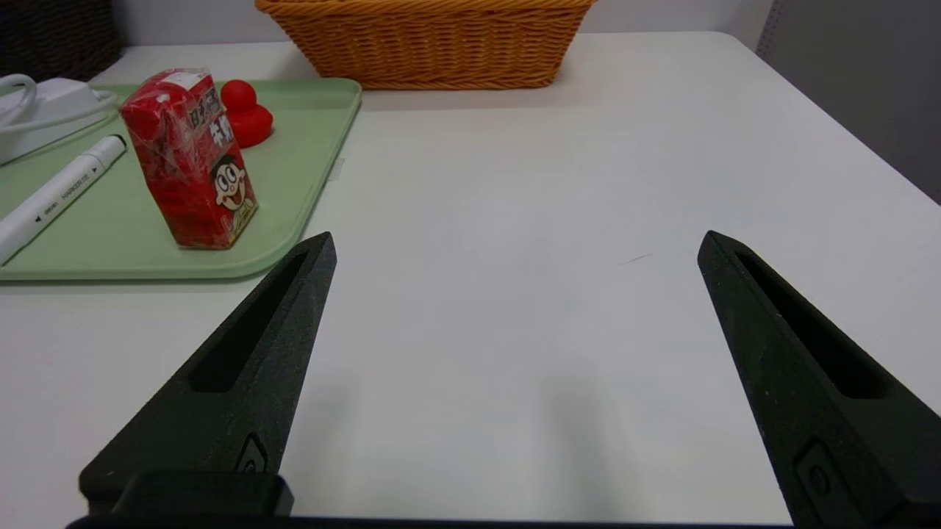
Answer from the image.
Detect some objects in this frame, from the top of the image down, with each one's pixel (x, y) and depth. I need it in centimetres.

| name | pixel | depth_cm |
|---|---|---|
| brown wicker basket | [376, 44] | 41.4 |
| white power adapter | [61, 107] | 39.0 |
| red rubber toy | [251, 123] | 36.5 |
| red drink carton | [190, 157] | 24.1 |
| white marker pen | [21, 225] | 28.7 |
| green tray | [116, 230] | 29.8 |

